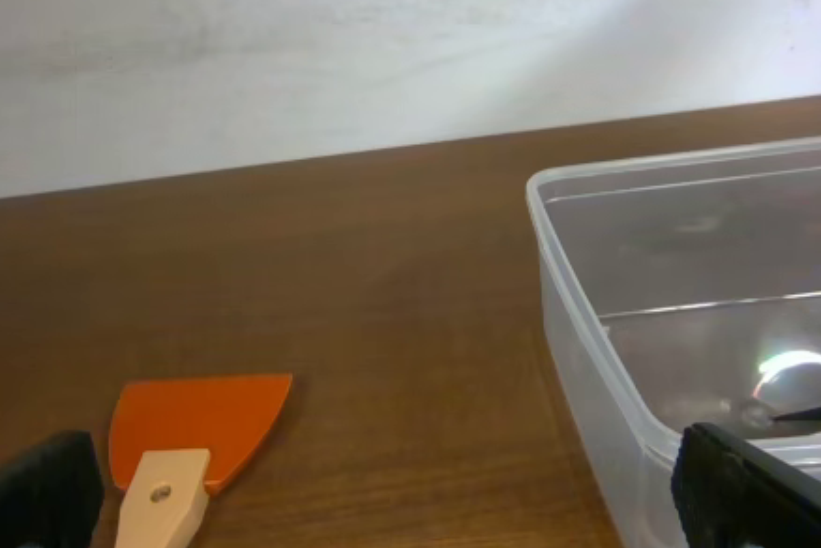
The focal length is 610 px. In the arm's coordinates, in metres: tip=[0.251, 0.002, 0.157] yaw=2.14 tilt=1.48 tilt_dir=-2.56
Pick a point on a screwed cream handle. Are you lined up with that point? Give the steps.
Screwed cream handle: at (162, 511)
Spot straight below the gripper: below the image
Error right in the image ≈ -0.119 m
Error up in the image ≈ 0.103 m
Image right, in the arm's axes = (cos(yaw), sin(yaw)) = (cos(2.14), sin(2.14)) = (-0.539, 0.842)
Image up, in the arm's axes = (-sin(yaw), cos(yaw)) = (-0.842, -0.539)
Move = error right * image right + error up * image up = -0.119 * (-0.539, 0.842) + 0.103 * (-0.842, -0.539) = (-0.023, -0.156) m
Target = tip + move = (0.251, 0.002) + (-0.023, -0.156) = (0.228, -0.154) m
Length of the move = sqrt((-0.023)^2 + (-0.156)^2) = 0.158 m
Lined up (within 0.02 m)? 0.158 >= 0.02, so no
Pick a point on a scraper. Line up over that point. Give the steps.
Scraper: at (192, 423)
Spot straight below the gripper: below the image
Error right in the image ≈ -0.121 m
Error up in the image ≈ 0.156 m
Image right, in the arm's axes = (cos(yaw), sin(yaw)) = (cos(2.14), sin(2.14)) = (-0.539, 0.842)
Image up, in the arm's axes = (-sin(yaw), cos(yaw)) = (-0.842, -0.539)
Move = error right * image right + error up * image up = -0.121 * (-0.539, 0.842) + 0.156 * (-0.842, -0.539) = (-0.066, -0.186) m
Target = tip + move = (0.251, 0.002) + (-0.066, -0.186) = (0.185, -0.184) m
Length of the move = sqrt((-0.066)^2 + (-0.186)^2) = 0.197 m
Lined up already (within 0.02 m)? 0.197 >= 0.02, so no
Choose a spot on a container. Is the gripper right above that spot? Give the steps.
Container: at (733, 254)
Spot straight below the gripper: below the image
Error right in the image ≈ 0.181 m
Error up in the image ≈ 0.229 m
Image right, in the arm's axes = (cos(yaw), sin(yaw)) = (cos(2.14), sin(2.14)) = (-0.539, 0.842)
Image up, in the arm's axes = (-sin(yaw), cos(yaw)) = (-0.842, -0.539)
Move = error right * image right + error up * image up = 0.181 * (-0.539, 0.842) + 0.229 * (-0.842, -0.539) = (-0.290, 0.029) m
Target = tip + move = (0.251, 0.002) + (-0.290, 0.029) = (-0.039, 0.031) m
Length of the move = sqrt((-0.290)^2 + 0.029^2) = 0.291 m
Lined up (within 0.02 m)? 0.291 >= 0.02, so no
